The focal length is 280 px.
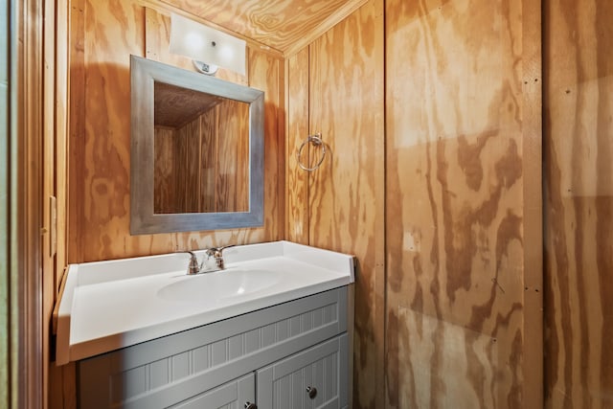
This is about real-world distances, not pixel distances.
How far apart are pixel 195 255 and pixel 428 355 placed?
3.54 feet

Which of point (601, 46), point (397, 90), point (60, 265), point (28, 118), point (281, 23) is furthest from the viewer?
point (281, 23)

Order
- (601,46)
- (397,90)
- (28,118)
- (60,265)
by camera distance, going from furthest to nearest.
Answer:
(397,90) → (60,265) → (601,46) → (28,118)

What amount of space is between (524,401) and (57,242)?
1.44 m

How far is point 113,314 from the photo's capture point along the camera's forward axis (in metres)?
0.84

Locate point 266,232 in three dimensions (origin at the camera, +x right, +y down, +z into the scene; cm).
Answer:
(-24, 16, 165)

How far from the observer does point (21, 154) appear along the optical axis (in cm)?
32

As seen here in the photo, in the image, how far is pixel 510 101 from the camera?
33.6 inches

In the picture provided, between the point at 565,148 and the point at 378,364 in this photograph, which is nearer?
the point at 565,148

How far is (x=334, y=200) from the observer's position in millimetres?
1412

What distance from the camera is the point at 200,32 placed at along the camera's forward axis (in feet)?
4.39

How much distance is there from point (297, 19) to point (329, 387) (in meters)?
1.73

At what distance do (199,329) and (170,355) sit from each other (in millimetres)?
99

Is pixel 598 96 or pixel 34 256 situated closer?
pixel 34 256

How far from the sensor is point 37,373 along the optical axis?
415 mm

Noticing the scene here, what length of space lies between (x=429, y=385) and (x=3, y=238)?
49.6 inches

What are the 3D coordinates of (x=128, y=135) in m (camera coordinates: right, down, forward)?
(-0.77, -0.30, 1.21)

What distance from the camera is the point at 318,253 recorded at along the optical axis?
1.43m

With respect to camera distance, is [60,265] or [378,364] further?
[378,364]

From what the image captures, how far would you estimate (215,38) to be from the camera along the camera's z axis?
4.55 ft

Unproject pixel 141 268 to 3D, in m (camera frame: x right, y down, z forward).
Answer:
(-0.72, 0.28, 1.22)

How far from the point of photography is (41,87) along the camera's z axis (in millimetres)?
424

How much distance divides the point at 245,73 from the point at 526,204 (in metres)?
1.43
